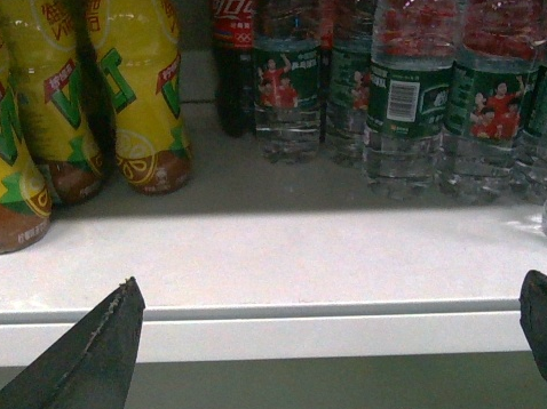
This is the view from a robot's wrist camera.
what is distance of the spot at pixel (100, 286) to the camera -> About 31.7 cm
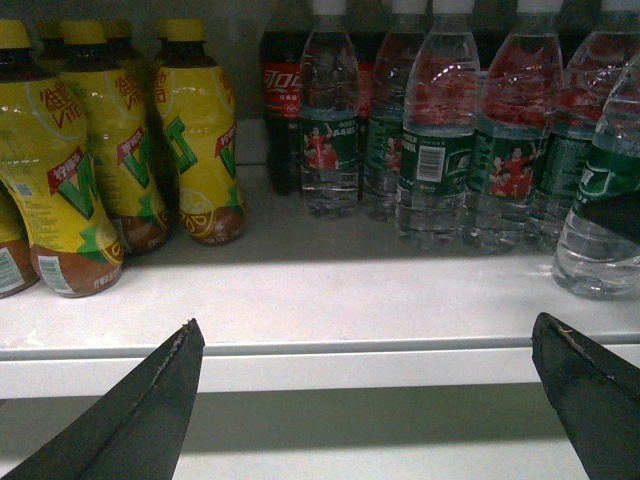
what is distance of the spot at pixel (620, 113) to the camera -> About 27.5 cm
